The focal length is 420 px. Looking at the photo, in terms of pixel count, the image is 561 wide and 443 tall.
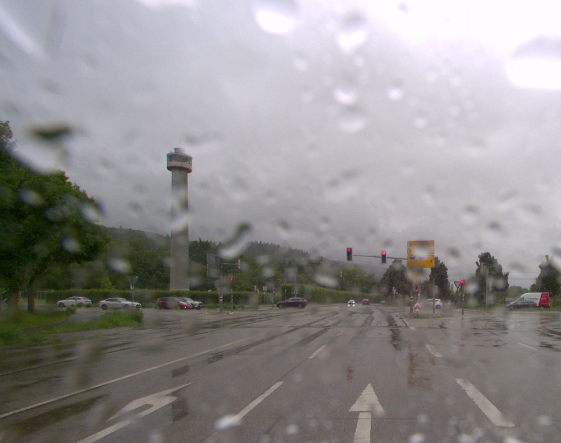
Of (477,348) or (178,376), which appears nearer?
(178,376)

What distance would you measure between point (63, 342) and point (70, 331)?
4323mm

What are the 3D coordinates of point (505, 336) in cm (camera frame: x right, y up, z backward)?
(949, -463, -1548)

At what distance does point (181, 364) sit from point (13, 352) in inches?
304

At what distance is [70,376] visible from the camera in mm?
9257

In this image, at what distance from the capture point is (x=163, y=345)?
1467cm

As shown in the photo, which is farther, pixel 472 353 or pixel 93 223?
pixel 93 223

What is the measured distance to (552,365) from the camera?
808 cm

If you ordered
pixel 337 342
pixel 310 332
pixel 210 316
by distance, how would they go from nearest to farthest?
1. pixel 337 342
2. pixel 310 332
3. pixel 210 316

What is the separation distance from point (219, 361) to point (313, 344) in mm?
3867

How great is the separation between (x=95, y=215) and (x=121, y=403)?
35813 millimetres

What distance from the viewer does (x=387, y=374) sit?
766 centimetres

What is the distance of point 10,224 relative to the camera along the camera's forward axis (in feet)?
82.5

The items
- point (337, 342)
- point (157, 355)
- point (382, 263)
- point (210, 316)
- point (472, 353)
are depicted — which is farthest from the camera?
point (382, 263)

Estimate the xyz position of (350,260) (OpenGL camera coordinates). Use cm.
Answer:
(689, -366, -3984)

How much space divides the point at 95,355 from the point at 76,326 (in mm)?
10620

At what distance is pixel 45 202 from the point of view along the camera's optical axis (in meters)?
26.1

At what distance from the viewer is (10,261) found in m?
26.3

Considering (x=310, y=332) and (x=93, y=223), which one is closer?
(x=310, y=332)

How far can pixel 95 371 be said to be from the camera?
32.3 ft

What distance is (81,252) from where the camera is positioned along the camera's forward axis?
111ft

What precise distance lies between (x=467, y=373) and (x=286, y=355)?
197 inches

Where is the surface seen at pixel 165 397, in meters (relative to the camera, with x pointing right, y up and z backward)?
(-1.74, -2.72, -6.70)
